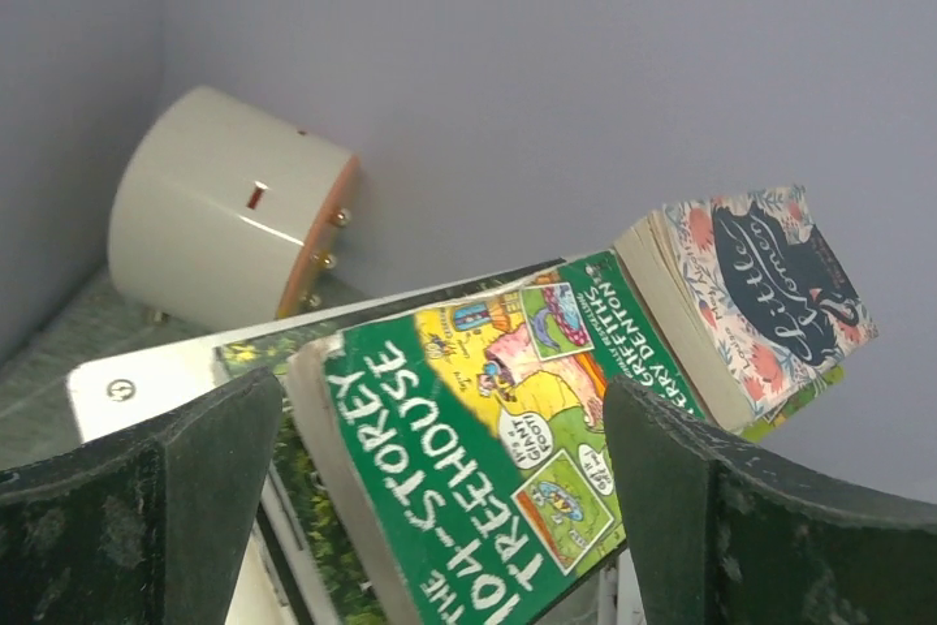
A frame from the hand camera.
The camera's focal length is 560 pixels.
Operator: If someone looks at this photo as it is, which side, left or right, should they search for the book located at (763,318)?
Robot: right
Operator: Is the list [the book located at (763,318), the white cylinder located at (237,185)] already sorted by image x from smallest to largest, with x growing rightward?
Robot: no
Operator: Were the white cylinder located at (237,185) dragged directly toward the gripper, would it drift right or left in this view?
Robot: right
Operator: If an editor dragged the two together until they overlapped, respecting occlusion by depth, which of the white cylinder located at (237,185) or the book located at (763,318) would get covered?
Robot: the white cylinder
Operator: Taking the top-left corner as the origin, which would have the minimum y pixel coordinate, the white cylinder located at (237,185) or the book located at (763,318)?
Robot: the white cylinder
